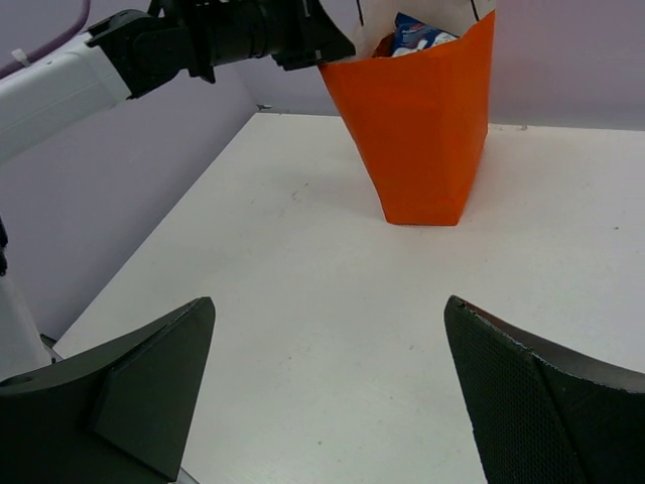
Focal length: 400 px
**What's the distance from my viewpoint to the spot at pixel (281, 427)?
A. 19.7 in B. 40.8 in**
A

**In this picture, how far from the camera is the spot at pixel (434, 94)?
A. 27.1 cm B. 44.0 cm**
B

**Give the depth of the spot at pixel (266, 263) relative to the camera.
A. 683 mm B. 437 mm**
A

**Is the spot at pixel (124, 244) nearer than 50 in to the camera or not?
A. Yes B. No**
A

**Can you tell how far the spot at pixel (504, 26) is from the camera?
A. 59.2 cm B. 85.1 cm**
A

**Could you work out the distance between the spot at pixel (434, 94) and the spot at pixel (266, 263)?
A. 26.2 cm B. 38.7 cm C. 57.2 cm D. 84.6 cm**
B

